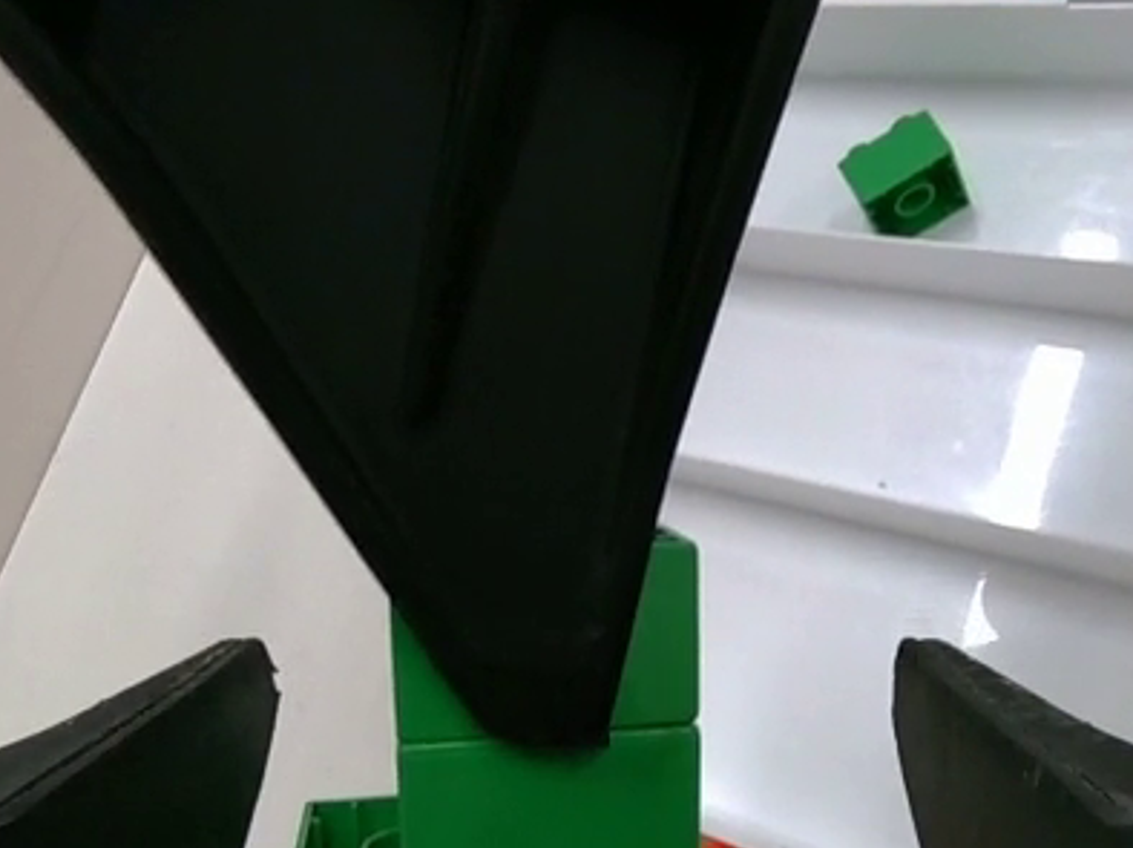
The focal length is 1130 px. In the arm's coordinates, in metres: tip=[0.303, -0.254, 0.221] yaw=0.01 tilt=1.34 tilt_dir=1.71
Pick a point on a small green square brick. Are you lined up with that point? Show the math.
Small green square brick: pixel (516, 829)
Spot straight below the gripper: (573, 664)
Offset right in the picture: about 0.004 m
Offset up in the picture: about -0.024 m
Picture right, in the arm's axes = (cos(yaw), sin(yaw)) = (cos(0.01), sin(0.01)) = (1.000, 0.010)
Picture up, in the arm's axes = (-sin(yaw), cos(yaw)) = (-0.010, 1.000)
Move = offset right * picture right + offset up * picture up = 0.004 * (1.000, 0.010) + (-0.024) * (-0.010, 1.000) = (0.004, -0.024) m
New position = tip + move = (0.303, -0.254) + (0.004, -0.024) = (0.307, -0.278) m
Length of the move = sqrt(0.004^2 + (-0.024)^2) = 0.024 m
Lined up (within 0.02 m)? 0.024 >= 0.02, so no
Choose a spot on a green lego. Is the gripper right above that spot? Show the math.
Green lego: pixel (901, 173)
Spot straight below the gripper: (573, 664)
Offset right in the picture: about 0.020 m
Offset up in the picture: about 0.203 m
Picture right, in the arm's axes = (cos(yaw), sin(yaw)) = (cos(0.01), sin(0.01)) = (1.000, 0.010)
Picture up, in the arm's axes = (-sin(yaw), cos(yaw)) = (-0.010, 1.000)
Move = offset right * picture right + offset up * picture up = 0.020 * (1.000, 0.010) + 0.203 * (-0.010, 1.000) = (0.018, 0.203) m
New position = tip + move = (0.303, -0.254) + (0.018, 0.203) = (0.321, -0.051) m
Length of the move = sqrt(0.018^2 + 0.203^2) = 0.204 m
Lined up (within 0.02 m)? 0.204 >= 0.02, so no
